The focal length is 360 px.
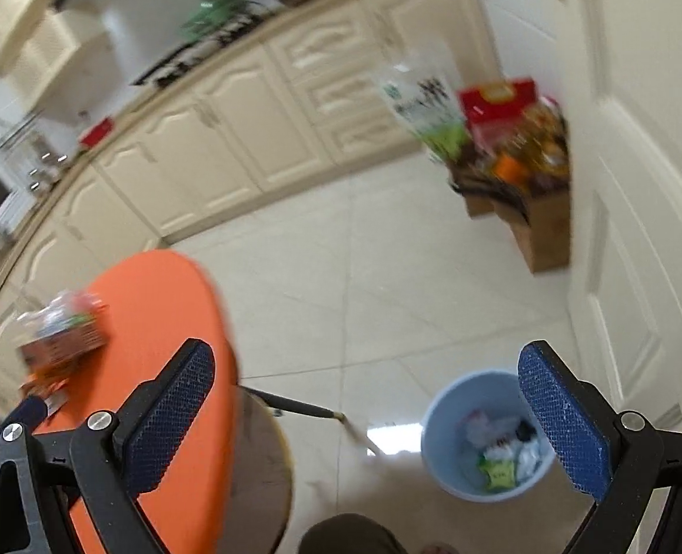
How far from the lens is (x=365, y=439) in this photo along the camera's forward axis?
0.93 m

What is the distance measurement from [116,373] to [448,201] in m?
1.21

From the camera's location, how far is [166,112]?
1404mm

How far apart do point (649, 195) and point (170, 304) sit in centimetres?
52.5

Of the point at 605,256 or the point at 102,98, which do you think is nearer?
the point at 605,256

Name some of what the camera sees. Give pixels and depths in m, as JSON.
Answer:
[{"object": "table", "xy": [162, 309], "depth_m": 0.381}, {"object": "box", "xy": [65, 344], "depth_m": 0.357}, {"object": "bin", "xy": [486, 427], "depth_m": 0.714}]

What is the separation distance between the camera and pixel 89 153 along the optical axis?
62.51 inches

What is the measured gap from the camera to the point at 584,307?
64.9 centimetres

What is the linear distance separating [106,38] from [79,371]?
219.0cm

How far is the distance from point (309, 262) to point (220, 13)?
1.13 meters

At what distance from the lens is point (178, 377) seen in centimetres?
9.0

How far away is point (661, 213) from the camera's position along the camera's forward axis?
0.796 feet

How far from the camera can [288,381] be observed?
1.16m

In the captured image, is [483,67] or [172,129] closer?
[483,67]

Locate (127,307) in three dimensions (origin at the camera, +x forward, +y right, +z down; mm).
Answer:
(423, -283, 47)

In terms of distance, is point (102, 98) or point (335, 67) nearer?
point (335, 67)

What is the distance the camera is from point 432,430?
24.59 inches

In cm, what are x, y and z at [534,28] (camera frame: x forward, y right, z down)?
(64.5, 47.4, -60.5)
